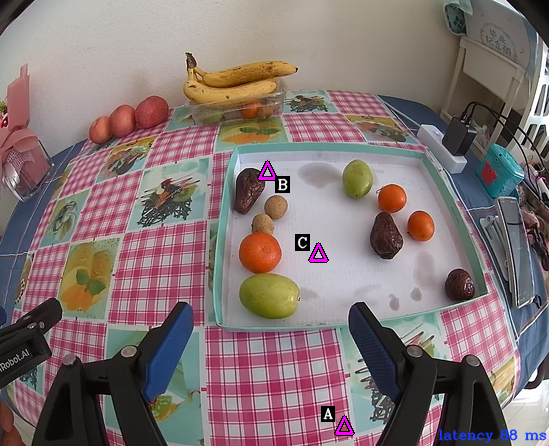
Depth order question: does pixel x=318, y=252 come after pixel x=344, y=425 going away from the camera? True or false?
True.
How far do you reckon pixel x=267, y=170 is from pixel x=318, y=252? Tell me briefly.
The actual distance between pixel x=267, y=170 and pixel x=318, y=252 is close to 0.137 m.
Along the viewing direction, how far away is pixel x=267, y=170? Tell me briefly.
Pixel x=267, y=170 is at a depth of 0.305 m.
